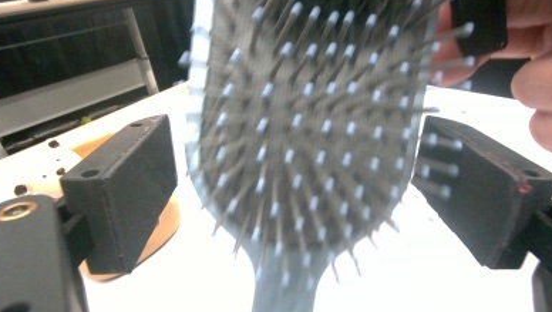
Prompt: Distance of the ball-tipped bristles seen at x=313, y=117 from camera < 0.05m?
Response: nope

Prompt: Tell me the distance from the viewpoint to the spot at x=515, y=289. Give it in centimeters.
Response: 19.3cm

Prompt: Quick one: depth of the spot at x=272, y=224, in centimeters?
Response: 9.5cm

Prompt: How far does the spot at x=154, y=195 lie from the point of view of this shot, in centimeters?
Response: 8.8cm

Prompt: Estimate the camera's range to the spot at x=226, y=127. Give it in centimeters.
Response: 9.2cm

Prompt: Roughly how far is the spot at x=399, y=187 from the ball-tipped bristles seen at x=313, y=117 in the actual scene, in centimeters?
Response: 3.5cm

